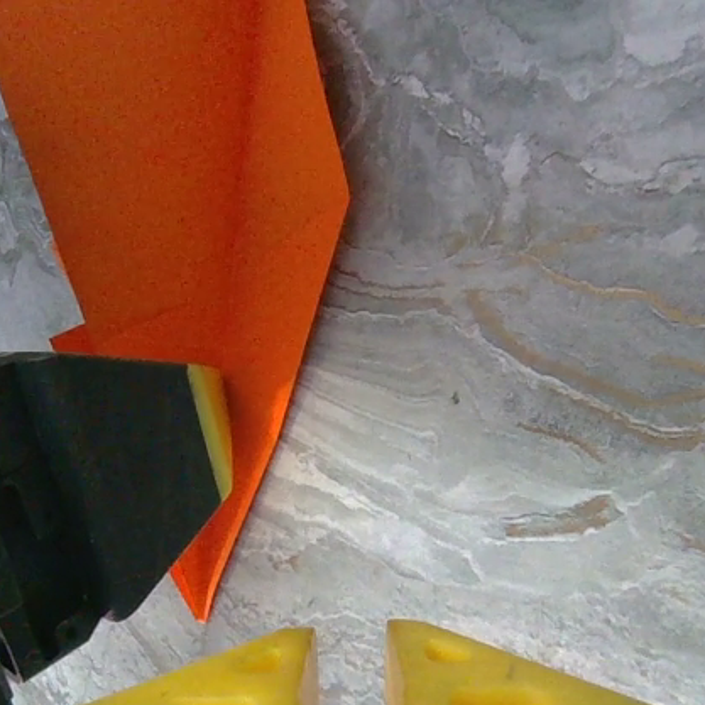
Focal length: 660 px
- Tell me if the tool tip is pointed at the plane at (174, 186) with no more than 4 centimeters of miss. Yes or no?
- No.
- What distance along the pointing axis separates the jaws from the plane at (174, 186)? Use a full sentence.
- Depth-wise, along the approach, the plane at (174, 186) lies in front of the fingers by 10 centimeters.
